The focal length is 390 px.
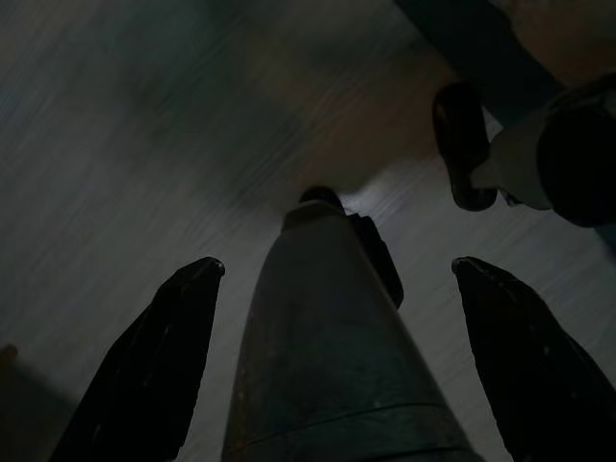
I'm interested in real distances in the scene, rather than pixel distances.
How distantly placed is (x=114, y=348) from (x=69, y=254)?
2.029 feet

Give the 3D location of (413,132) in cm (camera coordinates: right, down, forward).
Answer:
(14.6, -14.1, 56.7)

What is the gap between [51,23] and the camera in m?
0.52

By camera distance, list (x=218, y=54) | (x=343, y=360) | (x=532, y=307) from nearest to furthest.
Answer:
(x=532, y=307) < (x=343, y=360) < (x=218, y=54)

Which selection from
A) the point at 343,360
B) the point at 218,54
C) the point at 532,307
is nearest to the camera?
the point at 532,307

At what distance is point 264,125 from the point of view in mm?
558

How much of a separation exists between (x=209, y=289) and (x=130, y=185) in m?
0.53

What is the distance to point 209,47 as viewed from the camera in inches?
20.93

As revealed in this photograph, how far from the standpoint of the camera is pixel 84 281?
602mm

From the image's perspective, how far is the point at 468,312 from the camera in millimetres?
105

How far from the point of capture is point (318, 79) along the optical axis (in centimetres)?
54.5

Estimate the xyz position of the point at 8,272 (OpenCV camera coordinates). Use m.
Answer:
(-0.474, 0.068, 0.604)

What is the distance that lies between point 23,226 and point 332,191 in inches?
18.34

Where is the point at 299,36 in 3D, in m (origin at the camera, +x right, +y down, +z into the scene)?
(-0.017, -0.261, 0.527)

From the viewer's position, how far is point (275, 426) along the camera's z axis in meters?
0.10

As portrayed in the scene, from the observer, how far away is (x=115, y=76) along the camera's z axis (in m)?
0.53

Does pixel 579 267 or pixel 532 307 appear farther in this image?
pixel 579 267

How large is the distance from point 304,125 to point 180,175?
0.19m

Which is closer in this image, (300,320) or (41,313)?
(300,320)

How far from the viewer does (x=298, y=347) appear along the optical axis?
123 millimetres

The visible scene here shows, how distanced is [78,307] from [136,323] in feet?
2.09

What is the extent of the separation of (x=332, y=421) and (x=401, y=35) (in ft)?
1.78
